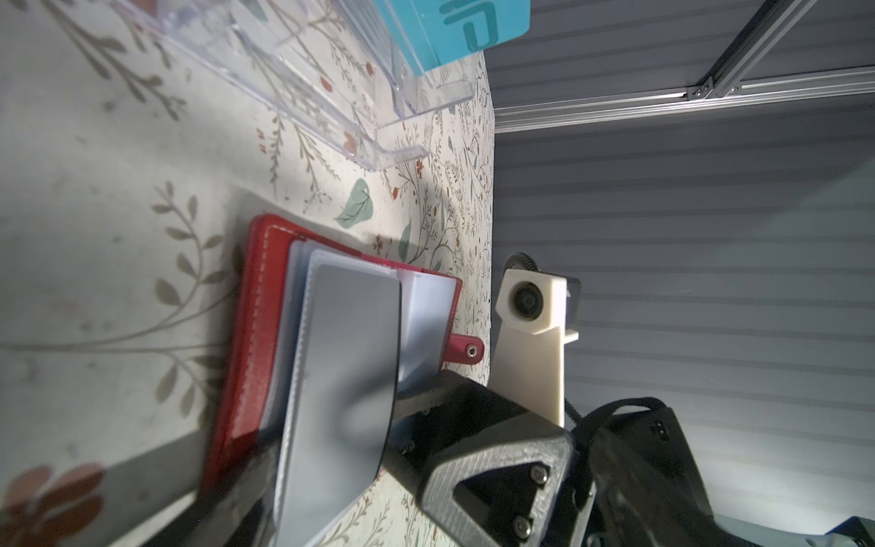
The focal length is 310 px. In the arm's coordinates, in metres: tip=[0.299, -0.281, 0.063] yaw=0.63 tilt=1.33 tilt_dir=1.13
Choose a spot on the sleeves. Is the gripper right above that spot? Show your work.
Sleeves: at (356, 392)
Going straight down, the gripper lands at: (324, 435)
Offset right in the image ≈ 0.014 m
Offset up in the image ≈ 0.009 m
Image right, in the arm's axes = (cos(yaw), sin(yaw)) = (cos(0.63), sin(0.63)) = (0.808, 0.589)
Image up, in the arm's axes = (-sin(yaw), cos(yaw)) = (-0.589, 0.808)
Move = offset right · image right + offset up · image up = 0.014 · (0.808, 0.589) + 0.009 · (-0.589, 0.808) = (0.006, 0.016) m
Goal = tip + move = (0.299, -0.281) + (0.006, 0.016) = (0.305, -0.265) m
Length of the move = √(0.006² + 0.016²) = 0.017 m
Lined up (within 0.02 m)? 0.017 < 0.02, so yes
